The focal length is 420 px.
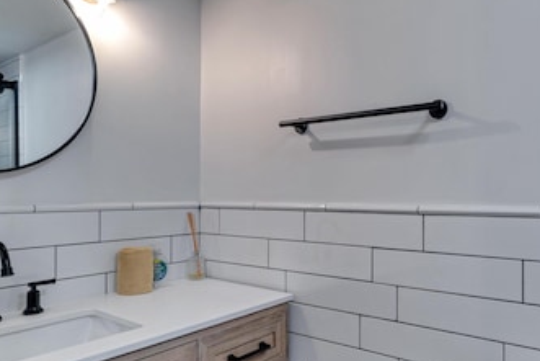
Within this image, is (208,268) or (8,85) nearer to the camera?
(8,85)

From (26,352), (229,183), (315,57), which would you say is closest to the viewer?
(26,352)

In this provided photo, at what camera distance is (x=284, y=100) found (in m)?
1.49

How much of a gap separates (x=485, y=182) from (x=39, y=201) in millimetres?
1306

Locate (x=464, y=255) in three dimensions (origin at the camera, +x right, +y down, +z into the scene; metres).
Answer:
(0.52, 0.20, 1.05)

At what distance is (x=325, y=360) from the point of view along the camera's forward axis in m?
1.33

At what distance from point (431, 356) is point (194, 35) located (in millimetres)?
1487

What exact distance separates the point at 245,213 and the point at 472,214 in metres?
0.83

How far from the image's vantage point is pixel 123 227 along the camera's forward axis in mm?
1548

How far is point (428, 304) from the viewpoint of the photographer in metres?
1.11

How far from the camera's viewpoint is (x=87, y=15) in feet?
4.84

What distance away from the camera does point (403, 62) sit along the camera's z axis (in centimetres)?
120

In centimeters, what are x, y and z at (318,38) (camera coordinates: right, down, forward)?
(17, -47, 140)

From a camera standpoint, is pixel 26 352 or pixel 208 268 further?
pixel 208 268

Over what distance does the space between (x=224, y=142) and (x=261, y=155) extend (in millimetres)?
211

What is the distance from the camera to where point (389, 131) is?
1.23 metres

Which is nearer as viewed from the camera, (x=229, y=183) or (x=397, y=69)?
(x=397, y=69)

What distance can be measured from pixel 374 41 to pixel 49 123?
1.04 metres

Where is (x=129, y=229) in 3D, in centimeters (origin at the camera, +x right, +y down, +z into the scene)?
(-50, 18, 157)

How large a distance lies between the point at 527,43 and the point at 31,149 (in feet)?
4.65

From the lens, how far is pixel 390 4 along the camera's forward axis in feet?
4.05

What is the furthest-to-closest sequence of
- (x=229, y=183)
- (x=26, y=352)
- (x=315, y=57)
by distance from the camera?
(x=229, y=183) > (x=315, y=57) > (x=26, y=352)

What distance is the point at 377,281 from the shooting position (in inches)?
48.1
